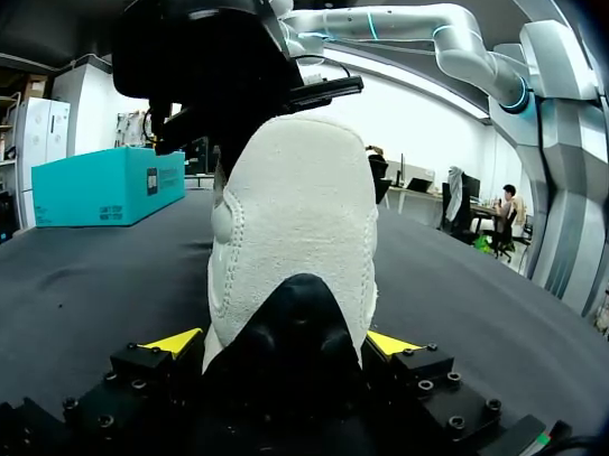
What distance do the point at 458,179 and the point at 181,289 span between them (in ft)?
9.32

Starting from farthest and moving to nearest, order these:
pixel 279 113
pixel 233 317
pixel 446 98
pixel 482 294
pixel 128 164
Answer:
pixel 446 98 → pixel 128 164 → pixel 482 294 → pixel 279 113 → pixel 233 317

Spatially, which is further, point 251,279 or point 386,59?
point 386,59

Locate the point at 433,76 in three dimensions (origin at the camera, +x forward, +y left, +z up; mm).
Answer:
(2807, -2111, 2444)

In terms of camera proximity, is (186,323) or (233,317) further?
(186,323)

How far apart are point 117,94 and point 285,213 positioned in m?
4.16

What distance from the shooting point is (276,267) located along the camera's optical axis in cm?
7.4

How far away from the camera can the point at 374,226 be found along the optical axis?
8.6cm

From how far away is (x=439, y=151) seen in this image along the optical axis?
352.1cm

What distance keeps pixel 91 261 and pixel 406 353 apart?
0.31m

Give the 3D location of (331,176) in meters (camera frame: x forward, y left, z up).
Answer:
(0.081, -0.009, 0.018)

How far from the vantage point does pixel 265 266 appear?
74 millimetres

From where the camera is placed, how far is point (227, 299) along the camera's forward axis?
0.07m

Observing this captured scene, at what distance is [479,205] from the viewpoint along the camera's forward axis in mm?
3370

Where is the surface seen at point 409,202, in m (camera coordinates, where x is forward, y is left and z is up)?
(3.592, -1.723, 0.437)

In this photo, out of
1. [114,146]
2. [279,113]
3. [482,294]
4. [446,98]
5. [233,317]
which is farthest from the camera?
[446,98]

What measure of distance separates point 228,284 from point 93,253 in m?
0.27

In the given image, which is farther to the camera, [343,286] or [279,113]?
[279,113]

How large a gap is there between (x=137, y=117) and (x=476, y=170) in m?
5.99

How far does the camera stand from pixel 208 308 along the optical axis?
15.8 cm

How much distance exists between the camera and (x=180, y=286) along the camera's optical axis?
18.0 centimetres

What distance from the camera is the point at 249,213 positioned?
7.7 cm

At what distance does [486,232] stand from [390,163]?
1.88 metres
